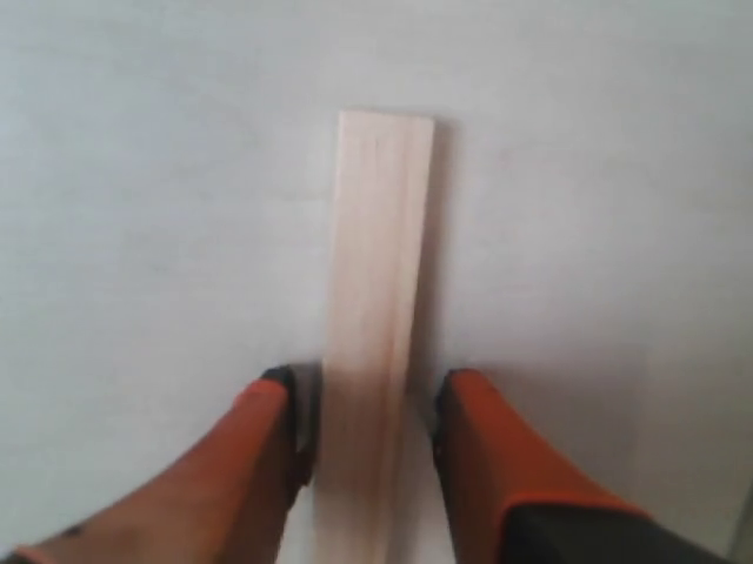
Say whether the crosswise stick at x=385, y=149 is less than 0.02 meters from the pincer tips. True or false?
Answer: false
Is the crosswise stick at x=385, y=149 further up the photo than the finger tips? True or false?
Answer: true
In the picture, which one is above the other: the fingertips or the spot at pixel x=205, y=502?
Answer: the fingertips
